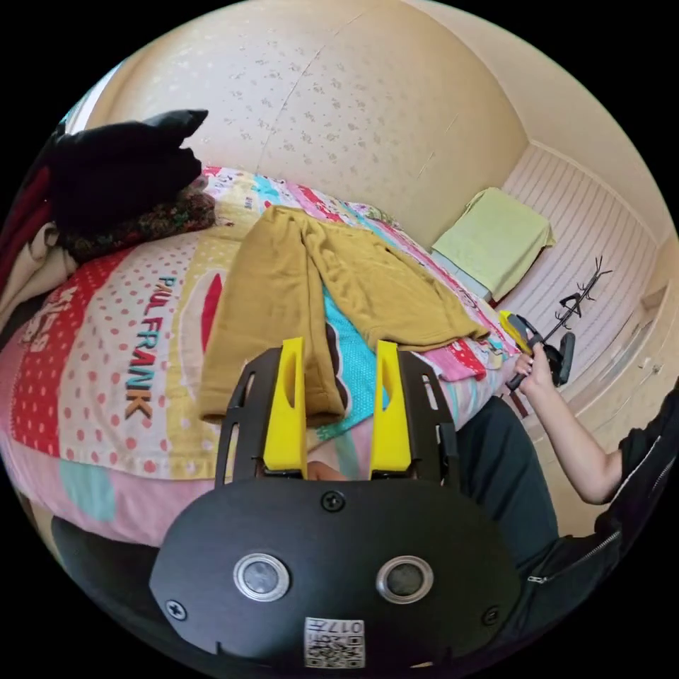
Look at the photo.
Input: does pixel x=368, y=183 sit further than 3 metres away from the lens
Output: no
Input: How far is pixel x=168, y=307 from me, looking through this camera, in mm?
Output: 179 millimetres
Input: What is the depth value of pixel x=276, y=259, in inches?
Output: 13.4 inches
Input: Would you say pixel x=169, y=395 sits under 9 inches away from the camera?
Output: yes
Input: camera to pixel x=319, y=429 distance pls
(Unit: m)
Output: 0.182 metres
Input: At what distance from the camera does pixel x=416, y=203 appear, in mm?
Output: 1830 millimetres
